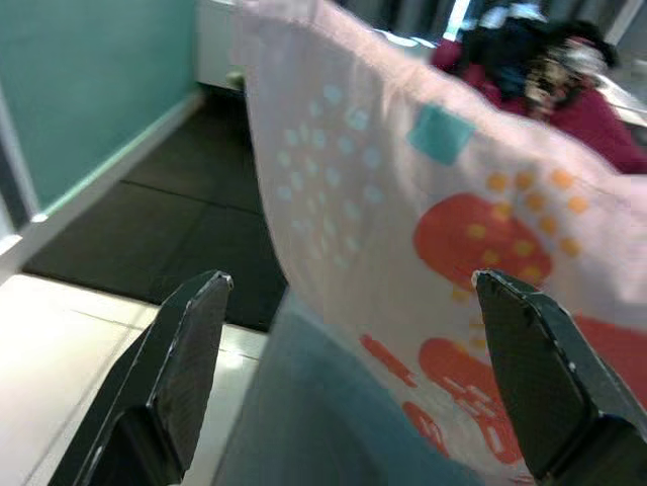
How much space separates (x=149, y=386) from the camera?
0.07 m

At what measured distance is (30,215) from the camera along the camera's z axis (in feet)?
3.44

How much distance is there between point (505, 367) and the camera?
0.09 metres

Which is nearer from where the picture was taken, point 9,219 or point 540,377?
point 540,377

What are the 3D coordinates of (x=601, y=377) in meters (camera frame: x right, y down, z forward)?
(0.046, 0.022, 0.069)

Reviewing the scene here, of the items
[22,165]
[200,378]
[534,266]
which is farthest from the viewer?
[22,165]

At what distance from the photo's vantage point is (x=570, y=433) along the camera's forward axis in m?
0.07

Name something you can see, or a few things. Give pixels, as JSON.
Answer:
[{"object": "pillow", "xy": [424, 203]}]

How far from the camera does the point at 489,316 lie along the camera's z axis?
0.10 m

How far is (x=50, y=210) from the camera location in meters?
1.12

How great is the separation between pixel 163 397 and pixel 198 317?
2.0cm

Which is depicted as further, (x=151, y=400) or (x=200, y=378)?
(x=200, y=378)

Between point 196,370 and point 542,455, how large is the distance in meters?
0.07

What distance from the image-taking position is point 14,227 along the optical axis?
39.70 inches

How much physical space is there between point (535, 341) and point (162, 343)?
0.232 feet

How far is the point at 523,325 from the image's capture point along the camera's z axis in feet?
0.28

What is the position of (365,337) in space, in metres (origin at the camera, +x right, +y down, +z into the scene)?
(0.030, 0.074, 0.330)

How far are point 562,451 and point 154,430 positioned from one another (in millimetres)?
69
